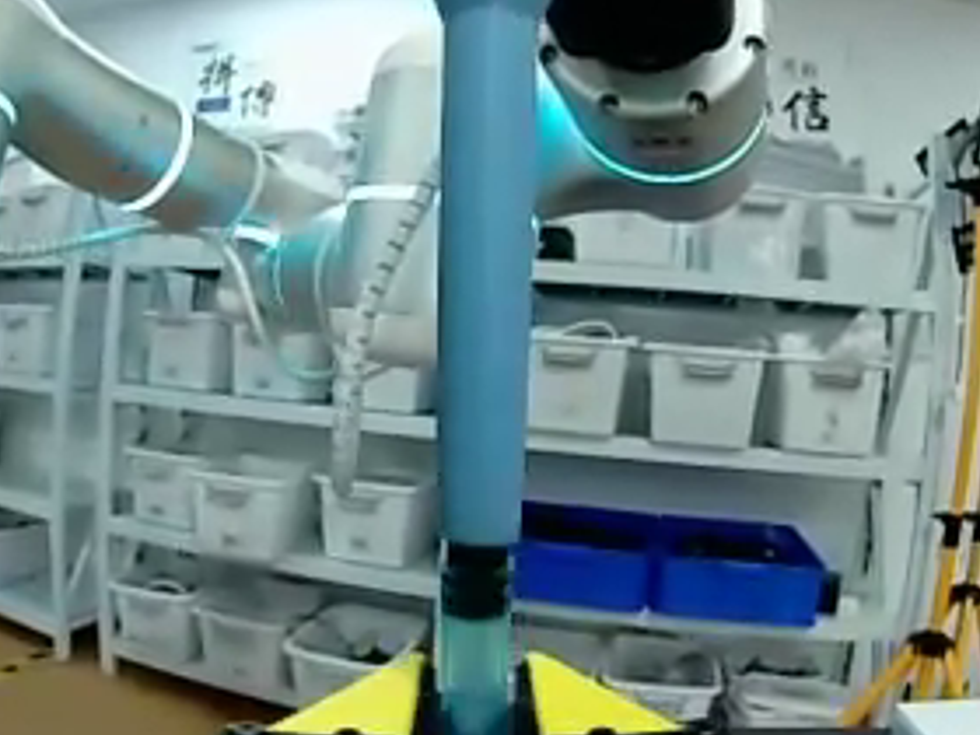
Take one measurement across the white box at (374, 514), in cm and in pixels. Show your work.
Physical size: about 24.1 cm
Edges: (374, 477), (374, 565)
Apparent size = 565 - 477 = 88 px
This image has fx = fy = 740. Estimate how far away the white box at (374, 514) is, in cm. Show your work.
Distance = focal length * physical size / apparent size = 740 * 24.1 / 88 = 202.7 cm
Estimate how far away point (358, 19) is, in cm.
251.6
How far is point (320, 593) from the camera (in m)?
2.250
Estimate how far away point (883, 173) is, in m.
2.102
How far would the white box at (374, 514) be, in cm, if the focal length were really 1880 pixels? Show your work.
Distance = focal length * physical size / apparent size = 1880 * 24.1 / 88 = 514.9 cm
